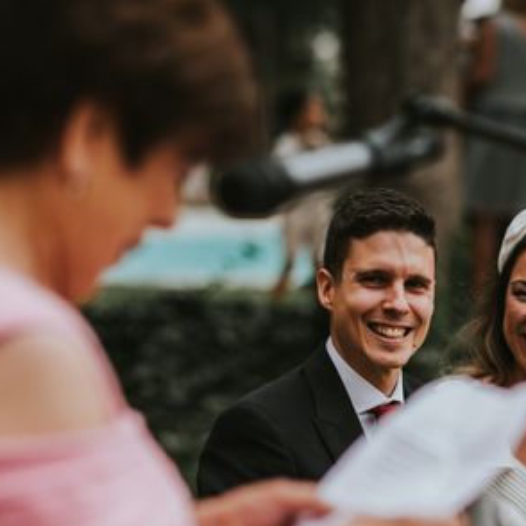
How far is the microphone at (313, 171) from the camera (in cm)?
249.6
